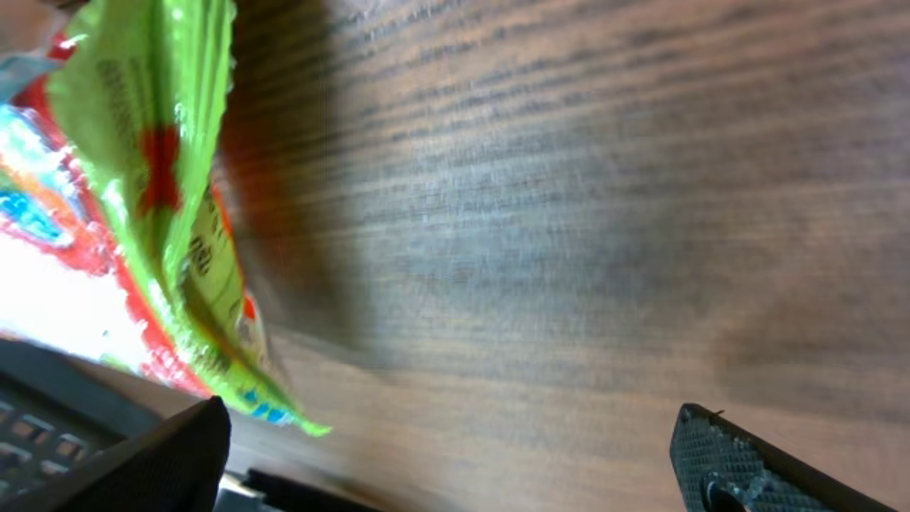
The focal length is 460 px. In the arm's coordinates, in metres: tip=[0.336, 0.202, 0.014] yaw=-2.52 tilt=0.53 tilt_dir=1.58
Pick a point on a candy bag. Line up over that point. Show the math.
Candy bag: at (111, 205)
Where the gripper would land: (488, 314)
Error right in the picture ≈ -0.058 m
Error up in the picture ≈ 0.044 m
Picture right, in the arm's axes = (cos(yaw), sin(yaw)) = (cos(-2.52), sin(-2.52)) = (-0.813, -0.582)
Picture up, in the arm's axes = (-sin(yaw), cos(yaw)) = (0.582, -0.813)
Move = error right · picture right + error up · picture up = -0.058 · (-0.813, -0.582) + 0.044 · (0.582, -0.813) = (0.073, -0.002) m
Target = tip + move = (0.336, 0.202) + (0.073, -0.002) = (0.409, 0.200) m
Length of the move = √(0.073² + (-0.002)²) = 0.073 m
Lined up to begin with (within 0.02 m)? 0.073 ≥ 0.02, so no
